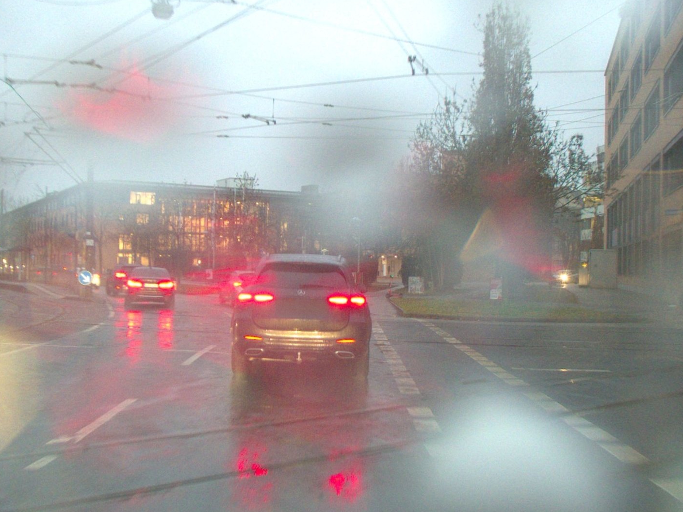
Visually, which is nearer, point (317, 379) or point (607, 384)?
point (317, 379)

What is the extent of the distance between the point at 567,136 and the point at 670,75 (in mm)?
9733

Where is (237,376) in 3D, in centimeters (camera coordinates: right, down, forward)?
(-127, 139, 946)

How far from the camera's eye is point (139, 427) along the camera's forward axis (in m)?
7.23

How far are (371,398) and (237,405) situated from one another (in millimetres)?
1613

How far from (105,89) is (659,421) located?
49.1 ft

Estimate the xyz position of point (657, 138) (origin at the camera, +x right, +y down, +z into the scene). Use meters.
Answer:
(15.49, -5.50, 39.09)

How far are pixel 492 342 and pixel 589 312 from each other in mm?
11004

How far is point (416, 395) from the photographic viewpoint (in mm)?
9261

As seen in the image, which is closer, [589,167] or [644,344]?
[644,344]

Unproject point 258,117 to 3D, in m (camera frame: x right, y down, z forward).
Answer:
(-2.44, -3.87, 22.81)

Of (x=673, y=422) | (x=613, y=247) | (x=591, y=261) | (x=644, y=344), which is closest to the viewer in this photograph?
(x=673, y=422)

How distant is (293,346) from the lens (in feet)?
31.3

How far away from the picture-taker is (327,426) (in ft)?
30.9

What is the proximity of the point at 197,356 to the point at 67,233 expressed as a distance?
88.2 feet

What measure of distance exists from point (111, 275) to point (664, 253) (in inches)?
993

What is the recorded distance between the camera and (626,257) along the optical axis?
55092 mm

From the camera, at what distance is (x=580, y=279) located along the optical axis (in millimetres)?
60973

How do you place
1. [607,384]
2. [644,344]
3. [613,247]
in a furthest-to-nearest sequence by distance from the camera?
[613,247]
[644,344]
[607,384]

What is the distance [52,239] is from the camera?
33825 millimetres

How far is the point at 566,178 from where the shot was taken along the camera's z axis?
104 ft

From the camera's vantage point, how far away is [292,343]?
9.56 m

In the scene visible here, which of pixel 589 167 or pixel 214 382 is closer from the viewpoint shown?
pixel 214 382
